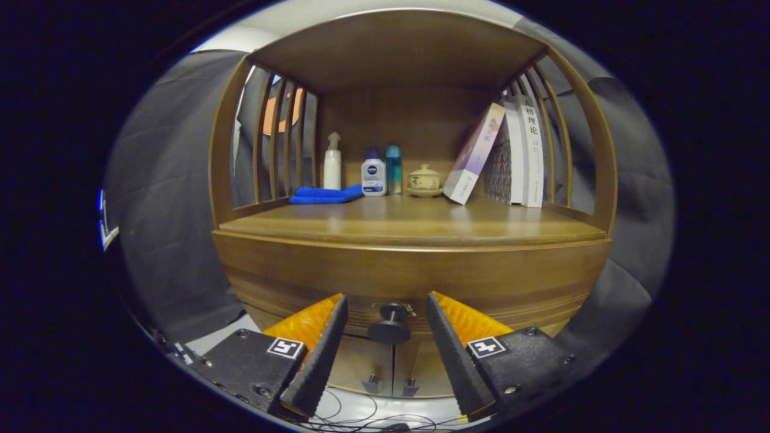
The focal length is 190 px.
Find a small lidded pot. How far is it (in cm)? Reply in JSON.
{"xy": [424, 180], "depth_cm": 40.6}
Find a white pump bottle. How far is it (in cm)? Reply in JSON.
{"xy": [332, 162], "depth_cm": 45.9}
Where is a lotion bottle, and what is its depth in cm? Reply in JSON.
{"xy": [373, 173], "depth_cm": 45.4}
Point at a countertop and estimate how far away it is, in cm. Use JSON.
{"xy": [415, 225], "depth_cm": 19.4}
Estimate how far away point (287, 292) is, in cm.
18.2
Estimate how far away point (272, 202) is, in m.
0.334
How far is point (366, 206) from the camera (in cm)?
32.3
